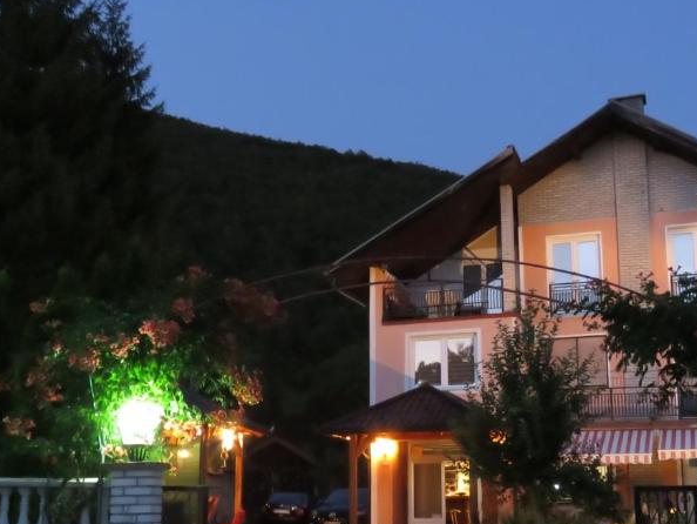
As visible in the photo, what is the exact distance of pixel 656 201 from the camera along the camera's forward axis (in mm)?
23568

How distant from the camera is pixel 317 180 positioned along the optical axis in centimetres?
7394

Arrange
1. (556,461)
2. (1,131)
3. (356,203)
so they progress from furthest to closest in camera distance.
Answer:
(356,203) > (1,131) > (556,461)

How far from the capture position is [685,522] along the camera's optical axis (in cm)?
904

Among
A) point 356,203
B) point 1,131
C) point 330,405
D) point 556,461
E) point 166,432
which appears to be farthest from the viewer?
point 356,203

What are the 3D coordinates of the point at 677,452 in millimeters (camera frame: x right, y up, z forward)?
(7253, -4203, 20022)

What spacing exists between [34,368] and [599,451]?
13399 millimetres

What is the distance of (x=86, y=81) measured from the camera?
2248 cm

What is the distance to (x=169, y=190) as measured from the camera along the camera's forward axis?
2376cm

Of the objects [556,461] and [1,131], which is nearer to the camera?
[556,461]

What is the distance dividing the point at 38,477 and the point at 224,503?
1499 cm

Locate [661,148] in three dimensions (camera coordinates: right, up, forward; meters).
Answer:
(8.02, 2.88, 23.85)

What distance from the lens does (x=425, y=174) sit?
76.4m

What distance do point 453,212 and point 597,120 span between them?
4293 mm

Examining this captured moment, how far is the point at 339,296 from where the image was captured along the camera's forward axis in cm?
5193

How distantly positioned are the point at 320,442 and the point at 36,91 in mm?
28003

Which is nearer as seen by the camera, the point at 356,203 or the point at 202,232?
the point at 202,232

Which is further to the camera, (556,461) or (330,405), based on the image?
(330,405)

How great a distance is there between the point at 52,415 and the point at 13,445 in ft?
1.69

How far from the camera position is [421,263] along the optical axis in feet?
87.7

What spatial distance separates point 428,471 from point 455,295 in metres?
4.83

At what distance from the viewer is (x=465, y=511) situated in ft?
77.1

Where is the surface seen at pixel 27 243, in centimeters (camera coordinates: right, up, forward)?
(-695, 38, 1998)
